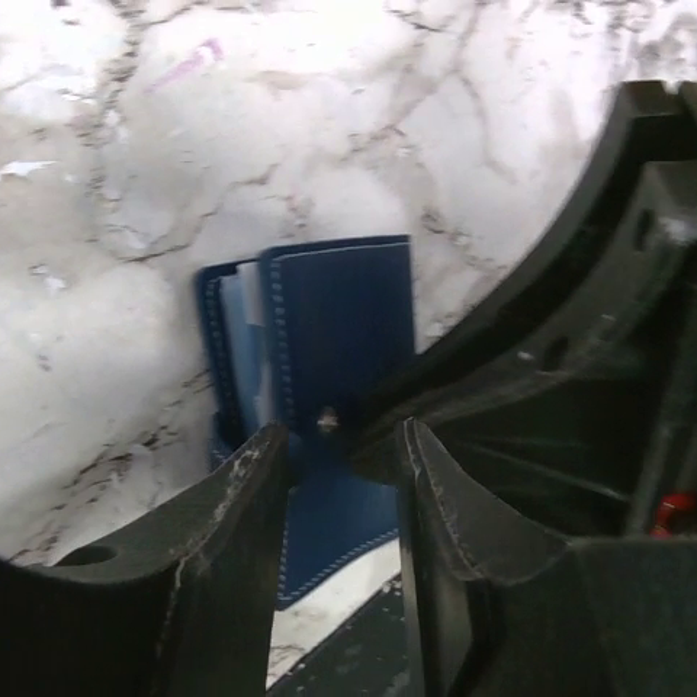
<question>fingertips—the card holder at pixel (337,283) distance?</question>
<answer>0.052 meters</answer>
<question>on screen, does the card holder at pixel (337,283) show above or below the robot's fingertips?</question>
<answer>above</answer>
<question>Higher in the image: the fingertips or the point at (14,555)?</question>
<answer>the fingertips</answer>
